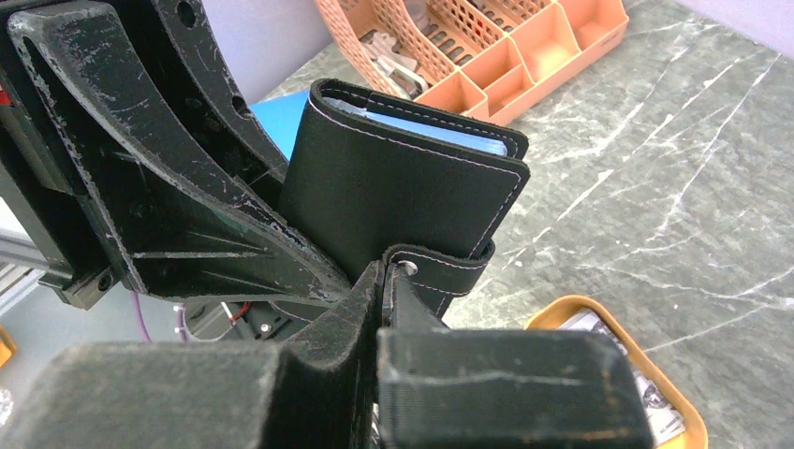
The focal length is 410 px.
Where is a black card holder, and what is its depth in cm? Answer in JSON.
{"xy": [398, 196], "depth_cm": 13.1}
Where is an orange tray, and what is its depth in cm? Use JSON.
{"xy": [550, 318], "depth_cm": 45.8}
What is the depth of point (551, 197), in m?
0.534
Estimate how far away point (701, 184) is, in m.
0.497
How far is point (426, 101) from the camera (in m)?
0.542
